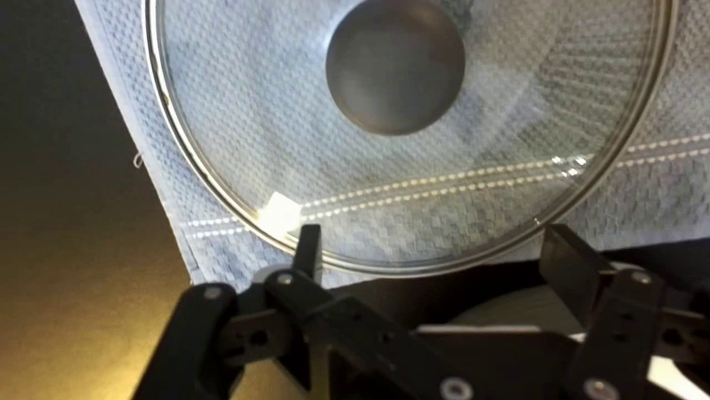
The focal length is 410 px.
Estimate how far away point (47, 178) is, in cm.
27.0
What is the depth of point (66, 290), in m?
0.307
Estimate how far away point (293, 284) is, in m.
0.113
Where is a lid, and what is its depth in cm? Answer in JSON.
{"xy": [346, 142], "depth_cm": 24.1}
